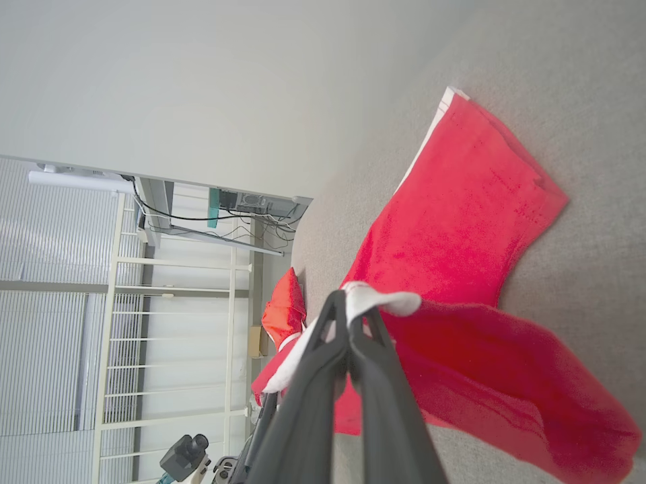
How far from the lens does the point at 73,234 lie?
1932 millimetres

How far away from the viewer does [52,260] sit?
1.893 metres

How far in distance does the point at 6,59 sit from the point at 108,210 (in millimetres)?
1550

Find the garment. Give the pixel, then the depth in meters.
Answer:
(472,228), 0.237 meters

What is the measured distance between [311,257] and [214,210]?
37.00 inches

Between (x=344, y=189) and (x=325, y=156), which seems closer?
(x=344, y=189)

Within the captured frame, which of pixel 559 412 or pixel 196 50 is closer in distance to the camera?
pixel 559 412

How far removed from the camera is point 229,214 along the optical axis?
1.483m

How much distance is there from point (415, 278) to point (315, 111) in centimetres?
57.7

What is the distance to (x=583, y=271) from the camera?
0.161 metres

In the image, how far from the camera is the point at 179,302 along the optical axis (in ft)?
6.663

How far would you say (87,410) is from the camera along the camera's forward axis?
186.4 centimetres

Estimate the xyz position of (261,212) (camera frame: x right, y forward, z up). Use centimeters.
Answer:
(-27.3, 150.2, 13.0)

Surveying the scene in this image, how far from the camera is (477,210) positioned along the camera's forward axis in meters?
0.236

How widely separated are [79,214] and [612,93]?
93.14 inches

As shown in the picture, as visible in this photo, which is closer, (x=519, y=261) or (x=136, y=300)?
(x=519, y=261)

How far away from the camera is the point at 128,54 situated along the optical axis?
623 mm

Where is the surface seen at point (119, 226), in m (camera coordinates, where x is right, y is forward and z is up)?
(-1.167, 1.961, 0.087)
